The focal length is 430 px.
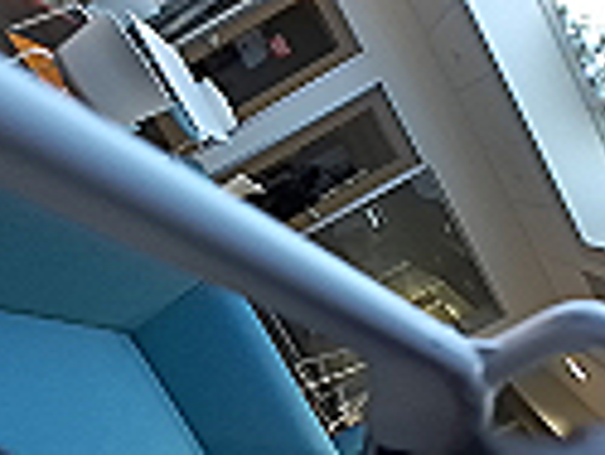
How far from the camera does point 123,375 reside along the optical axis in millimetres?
1212

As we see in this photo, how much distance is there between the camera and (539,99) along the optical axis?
10.396 ft

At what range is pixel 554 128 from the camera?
3216mm

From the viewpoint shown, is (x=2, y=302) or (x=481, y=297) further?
(x=481, y=297)

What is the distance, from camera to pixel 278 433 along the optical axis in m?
1.326

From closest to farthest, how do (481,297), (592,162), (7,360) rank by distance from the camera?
(7,360)
(592,162)
(481,297)

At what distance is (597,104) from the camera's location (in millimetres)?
3120

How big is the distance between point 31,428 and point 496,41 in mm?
3420

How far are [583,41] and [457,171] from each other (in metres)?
1.446

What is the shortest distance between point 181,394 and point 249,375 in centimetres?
21.0

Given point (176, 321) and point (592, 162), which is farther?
point (592, 162)

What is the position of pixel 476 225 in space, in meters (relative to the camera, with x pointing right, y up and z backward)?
(1.700, 0.023, -4.133)

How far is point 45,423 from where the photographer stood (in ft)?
3.026

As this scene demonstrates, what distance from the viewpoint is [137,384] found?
4.080 feet

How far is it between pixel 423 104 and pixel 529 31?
1071 mm

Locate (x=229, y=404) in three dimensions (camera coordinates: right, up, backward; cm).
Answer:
(-21.9, -53.9, -132.1)

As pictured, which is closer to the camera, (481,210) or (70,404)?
(70,404)

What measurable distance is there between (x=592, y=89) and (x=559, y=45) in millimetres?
408

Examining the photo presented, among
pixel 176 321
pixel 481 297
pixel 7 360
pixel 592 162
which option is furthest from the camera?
pixel 481 297

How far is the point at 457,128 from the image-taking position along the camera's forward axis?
4.007 m

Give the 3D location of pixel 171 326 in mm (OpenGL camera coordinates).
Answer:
(-389, -299, -1319)

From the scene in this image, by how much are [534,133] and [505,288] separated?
1675mm

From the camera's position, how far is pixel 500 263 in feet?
13.721
